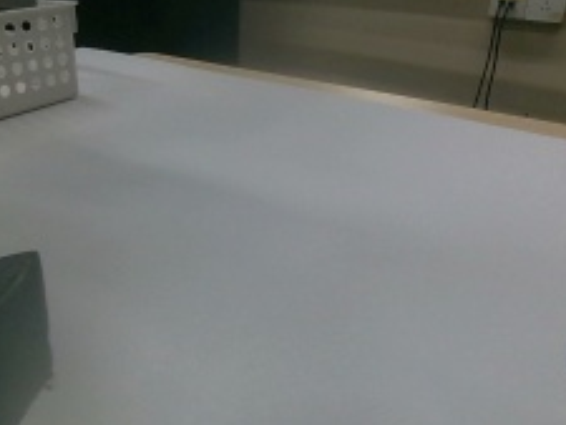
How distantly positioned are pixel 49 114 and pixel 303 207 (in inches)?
10.70

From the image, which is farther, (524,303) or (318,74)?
(318,74)

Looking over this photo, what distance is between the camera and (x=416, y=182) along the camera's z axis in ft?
1.136

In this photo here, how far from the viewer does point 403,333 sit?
220 mm

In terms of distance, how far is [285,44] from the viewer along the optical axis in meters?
1.764

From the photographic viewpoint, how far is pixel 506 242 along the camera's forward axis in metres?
0.282

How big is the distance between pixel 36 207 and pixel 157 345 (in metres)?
0.148

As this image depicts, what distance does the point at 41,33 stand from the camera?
0.455 metres

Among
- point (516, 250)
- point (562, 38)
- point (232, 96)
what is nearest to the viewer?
point (516, 250)

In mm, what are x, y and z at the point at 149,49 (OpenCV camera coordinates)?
(-299, -365, 1224)

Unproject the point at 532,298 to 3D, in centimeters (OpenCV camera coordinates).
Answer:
(10.8, 3.7, 24.1)

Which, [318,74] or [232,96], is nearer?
[232,96]

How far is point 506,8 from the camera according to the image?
1.371m

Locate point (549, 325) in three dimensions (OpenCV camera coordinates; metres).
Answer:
(0.108, 0.046, 0.225)

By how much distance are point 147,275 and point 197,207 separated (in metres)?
0.071

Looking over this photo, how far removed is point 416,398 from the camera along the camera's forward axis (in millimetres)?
190

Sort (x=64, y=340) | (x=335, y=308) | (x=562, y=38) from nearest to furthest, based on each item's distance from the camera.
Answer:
(x=64, y=340) → (x=335, y=308) → (x=562, y=38)

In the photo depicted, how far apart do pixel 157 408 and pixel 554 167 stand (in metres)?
0.302

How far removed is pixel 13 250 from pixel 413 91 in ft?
4.794

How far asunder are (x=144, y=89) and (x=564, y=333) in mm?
433

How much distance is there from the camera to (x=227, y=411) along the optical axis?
0.183 metres

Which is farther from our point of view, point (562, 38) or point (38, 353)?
point (562, 38)

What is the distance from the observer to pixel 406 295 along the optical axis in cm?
24.3
